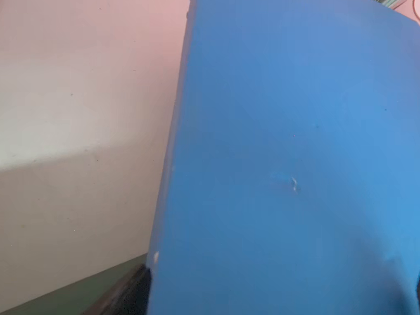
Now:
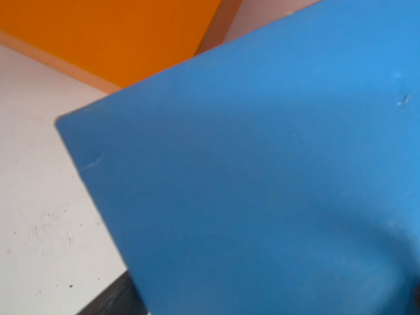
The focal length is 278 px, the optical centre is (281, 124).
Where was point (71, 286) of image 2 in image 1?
out of view
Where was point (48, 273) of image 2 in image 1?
out of view
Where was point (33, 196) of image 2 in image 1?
out of view
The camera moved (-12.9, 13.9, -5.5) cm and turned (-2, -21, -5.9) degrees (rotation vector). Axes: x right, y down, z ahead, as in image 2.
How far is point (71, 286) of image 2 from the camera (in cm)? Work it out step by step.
In image 1: out of view, so can't triangulate
Depth by eye ≈ 26.0 cm
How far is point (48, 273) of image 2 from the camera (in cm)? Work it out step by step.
In image 1: out of view, so can't triangulate
Depth by eye ≈ 25.6 cm
